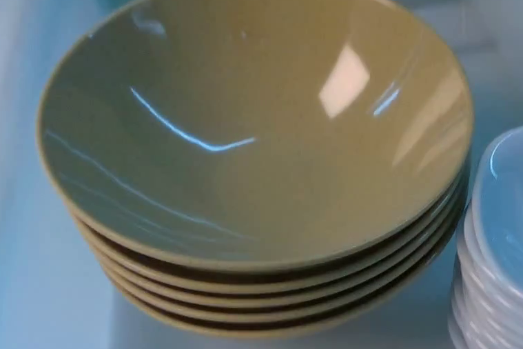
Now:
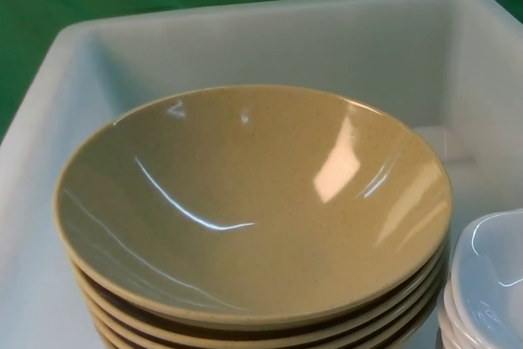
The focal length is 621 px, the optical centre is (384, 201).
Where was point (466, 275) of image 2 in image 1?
[487, 201]
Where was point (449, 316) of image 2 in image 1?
[468, 247]
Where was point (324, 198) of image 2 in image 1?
[331, 114]
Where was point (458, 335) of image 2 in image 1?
[477, 268]
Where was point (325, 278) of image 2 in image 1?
[336, 199]
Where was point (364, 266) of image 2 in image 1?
[377, 187]
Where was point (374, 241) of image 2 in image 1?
[387, 159]
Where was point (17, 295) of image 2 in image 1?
[10, 234]
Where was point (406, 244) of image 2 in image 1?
[421, 165]
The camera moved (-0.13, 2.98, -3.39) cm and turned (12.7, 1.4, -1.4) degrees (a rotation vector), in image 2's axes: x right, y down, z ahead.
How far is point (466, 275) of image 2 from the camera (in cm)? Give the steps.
Same point in image 1: (487, 201)
Lens distortion: small
Corrected for the turn = (487, 201) rotated by (-12.7, -1.4, 1.4) degrees = (472, 343)
Parallax in y = 343 - 275 = 68 px
Pixels from centre = 343 - 201 = 142 px
Depth = (focal length * move down - pixels from centre * move ahead) / parallax = (621 * 2.98 - 142 * (-3.39)) / 68 = (1850.58 - (-481.38)) / 68 = 2331.96 / 68 = 34.3 cm
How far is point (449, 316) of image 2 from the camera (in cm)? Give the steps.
Same point in image 1: (468, 247)
Lens distortion: small
Corrected for the turn = (468, 247) rotated by (-12.7, -1.4, 1.4) degrees = (453, 392)
Parallax in y = 392 - 316 = 76 px
Pixels from centre = 392 - 201 = 191 px
Depth = (focal length * move down - pixels from centre * move ahead) / parallax = (621 * 2.98 - 191 * (-3.39)) / 76 = (1850.58 - (-647.49)) / 76 = 2498.07 / 76 = 32.9 cm
